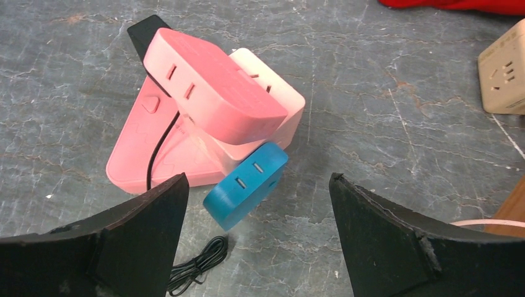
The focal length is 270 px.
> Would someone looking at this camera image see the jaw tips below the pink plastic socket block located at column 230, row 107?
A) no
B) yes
B) yes
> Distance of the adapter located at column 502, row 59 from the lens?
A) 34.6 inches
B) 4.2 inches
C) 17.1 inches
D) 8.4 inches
D) 8.4 inches
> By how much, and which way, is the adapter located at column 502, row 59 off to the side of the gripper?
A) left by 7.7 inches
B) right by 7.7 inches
B) right by 7.7 inches
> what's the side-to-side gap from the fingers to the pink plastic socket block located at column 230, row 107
left by 0.4 inches
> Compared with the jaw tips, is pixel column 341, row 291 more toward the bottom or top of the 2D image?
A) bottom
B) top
A) bottom
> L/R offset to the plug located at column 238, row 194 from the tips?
left by 0.4 inches
